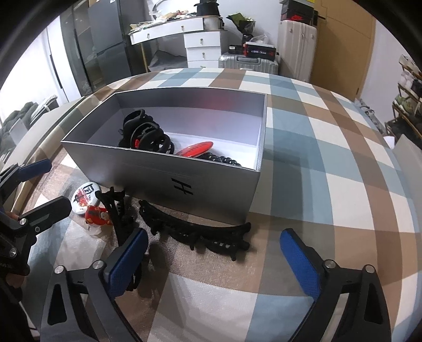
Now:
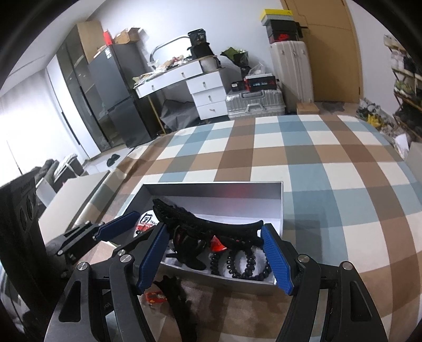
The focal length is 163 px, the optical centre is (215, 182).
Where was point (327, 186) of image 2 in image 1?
[311, 134]
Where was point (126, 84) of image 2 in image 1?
[122, 29]
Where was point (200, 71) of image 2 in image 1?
[201, 28]
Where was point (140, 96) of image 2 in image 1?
[133, 43]
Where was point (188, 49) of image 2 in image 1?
[195, 5]
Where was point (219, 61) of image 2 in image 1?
[223, 23]
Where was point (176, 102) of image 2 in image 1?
[167, 54]
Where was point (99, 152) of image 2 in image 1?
[79, 97]
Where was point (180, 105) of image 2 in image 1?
[171, 58]
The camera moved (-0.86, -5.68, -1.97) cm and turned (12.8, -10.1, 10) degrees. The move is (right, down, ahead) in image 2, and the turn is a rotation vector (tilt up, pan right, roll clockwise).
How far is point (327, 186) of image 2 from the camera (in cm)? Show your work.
Same point in image 1: (311, 134)
Lens distortion: too large to triangulate
Depth ≈ 20.1 cm
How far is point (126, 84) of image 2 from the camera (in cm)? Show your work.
Same point in image 1: (122, 29)
Lens distortion: too large to triangulate
Depth ≈ 141.5 cm
